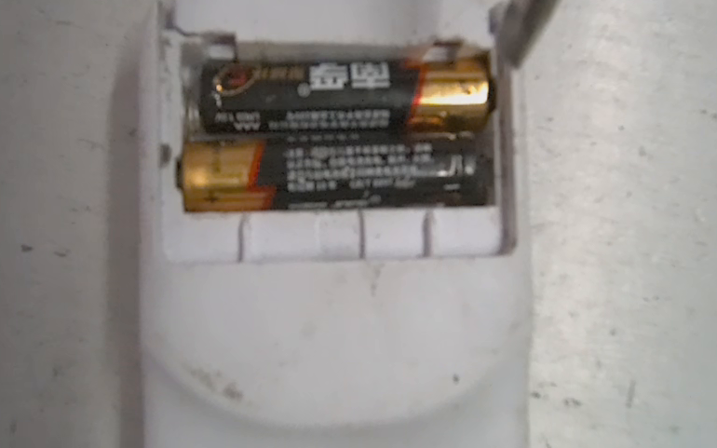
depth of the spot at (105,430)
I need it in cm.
10.2

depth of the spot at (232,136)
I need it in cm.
8.8

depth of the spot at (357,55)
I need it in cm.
9.1

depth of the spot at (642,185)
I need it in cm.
11.0

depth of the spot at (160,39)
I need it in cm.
8.6

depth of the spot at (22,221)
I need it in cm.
10.1

